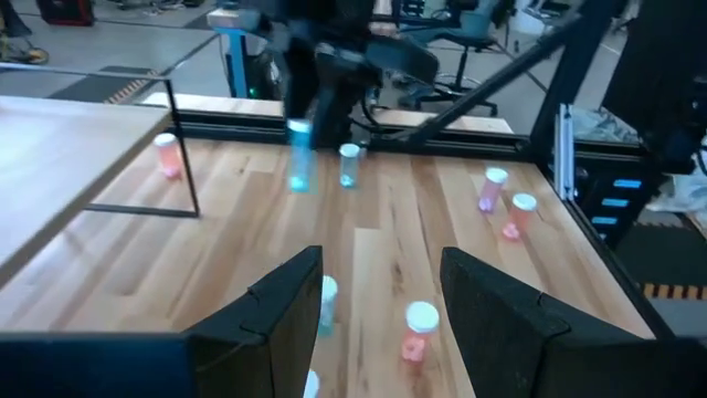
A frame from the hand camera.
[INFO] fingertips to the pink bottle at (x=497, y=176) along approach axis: 36.6 cm
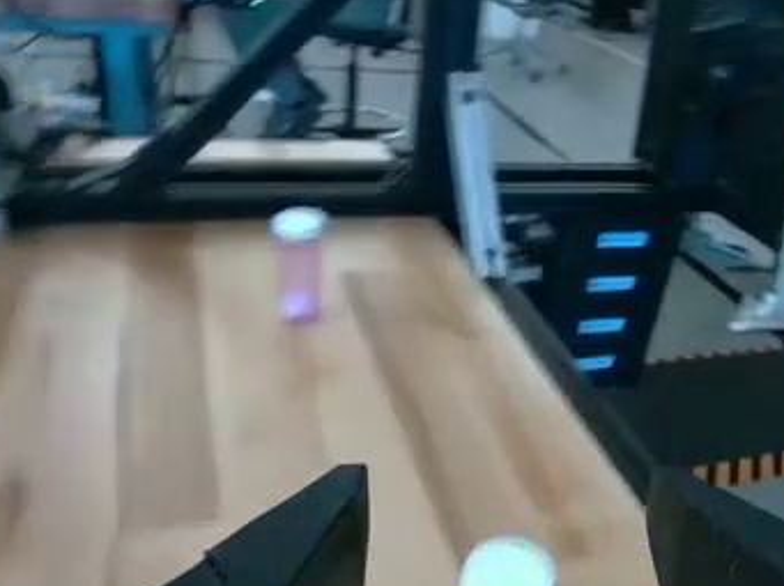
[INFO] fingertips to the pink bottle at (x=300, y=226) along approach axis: 31.9 cm
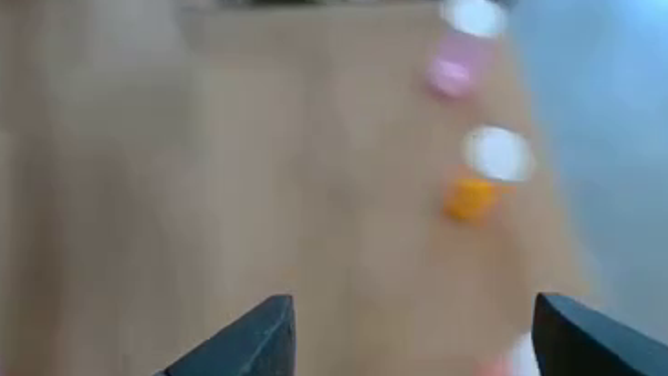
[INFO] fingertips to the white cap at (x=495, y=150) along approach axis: 16.6 cm
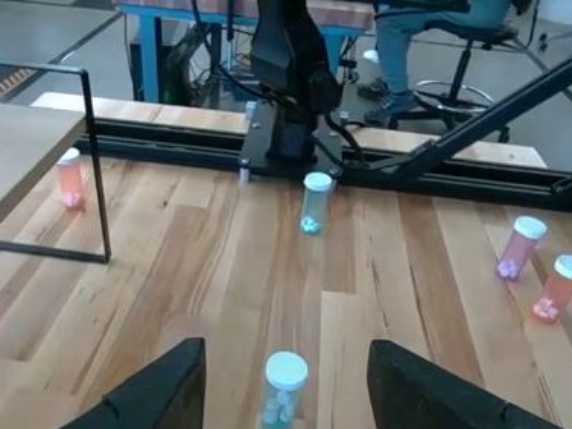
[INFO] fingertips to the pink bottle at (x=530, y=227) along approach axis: 34.9 cm
